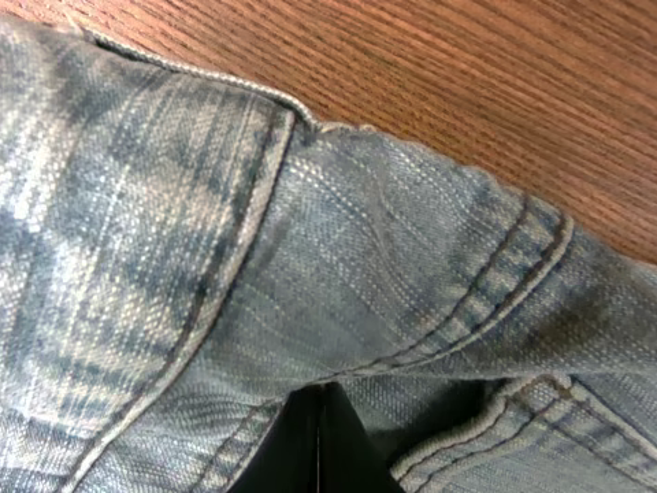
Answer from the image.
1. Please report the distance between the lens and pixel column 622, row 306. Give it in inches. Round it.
Maybe 4in.
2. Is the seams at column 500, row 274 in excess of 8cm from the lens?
Yes
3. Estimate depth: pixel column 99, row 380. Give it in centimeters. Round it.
Its depth is about 10cm.
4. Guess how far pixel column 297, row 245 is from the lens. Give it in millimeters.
It's roughly 99mm from the lens.
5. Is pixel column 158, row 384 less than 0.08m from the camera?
No
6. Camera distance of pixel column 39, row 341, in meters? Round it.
Pixel column 39, row 341 sits about 0.09m away.
